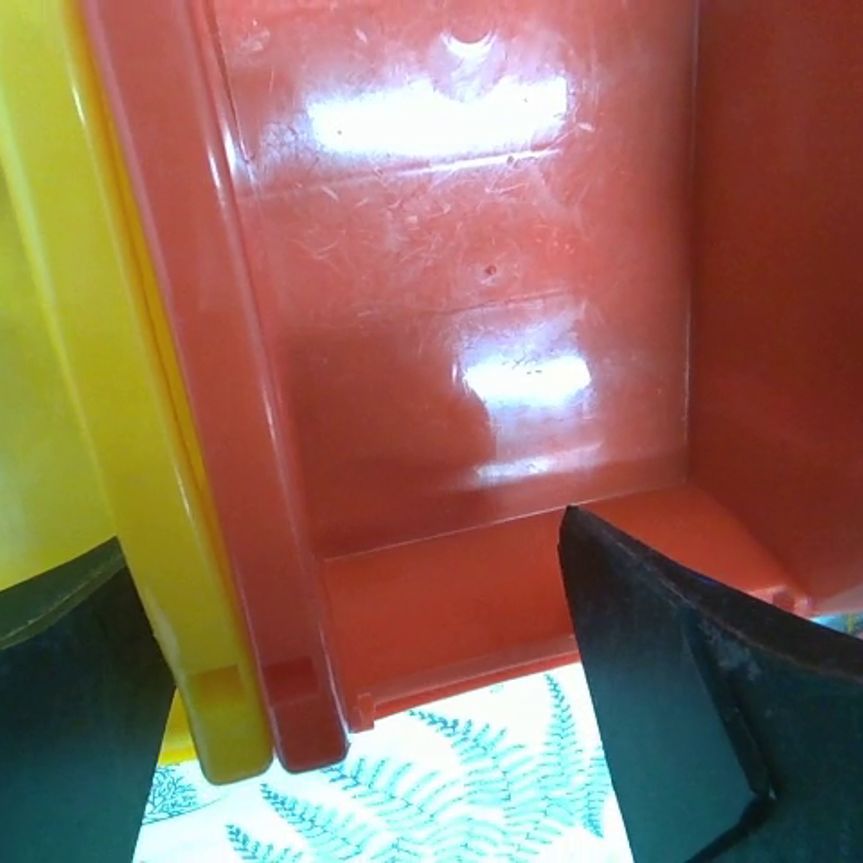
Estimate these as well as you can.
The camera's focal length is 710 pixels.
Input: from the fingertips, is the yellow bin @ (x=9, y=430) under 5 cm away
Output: no
